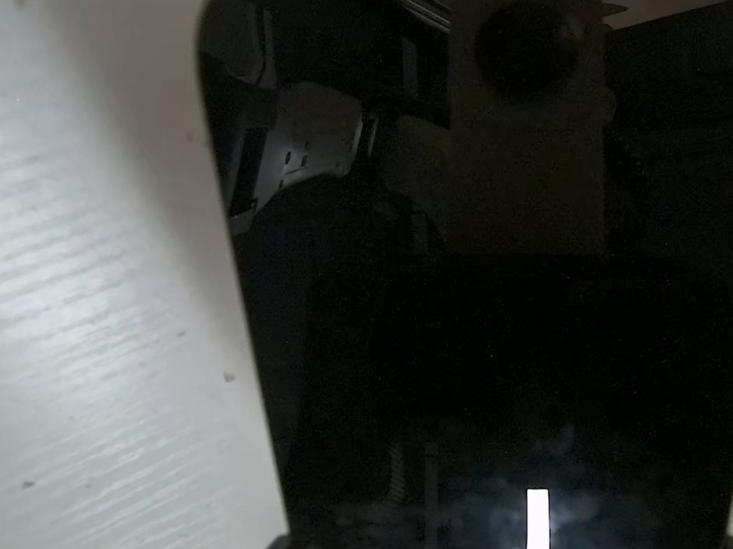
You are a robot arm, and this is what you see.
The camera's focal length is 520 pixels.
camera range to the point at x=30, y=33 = 3.6in
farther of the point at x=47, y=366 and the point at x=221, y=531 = the point at x=221, y=531
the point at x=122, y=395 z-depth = 5.2in
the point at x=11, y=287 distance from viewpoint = 4.4in
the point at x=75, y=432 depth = 5.2in
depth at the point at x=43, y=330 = 4.6in
